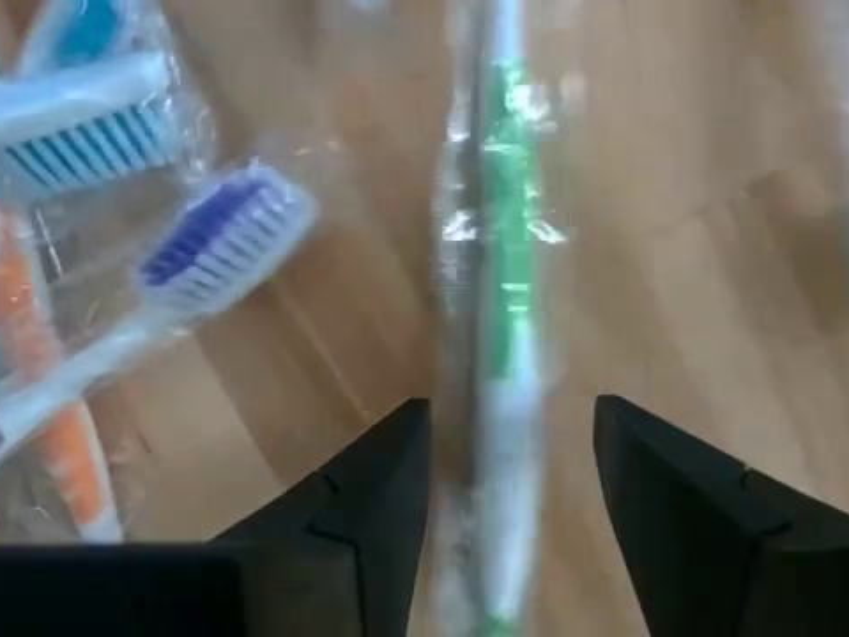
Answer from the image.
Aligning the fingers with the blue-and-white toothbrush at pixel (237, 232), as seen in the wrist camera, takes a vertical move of 37 mm up.
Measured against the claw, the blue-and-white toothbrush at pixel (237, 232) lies left.
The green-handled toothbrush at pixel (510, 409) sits 6 mm from the gripper's fingertips.
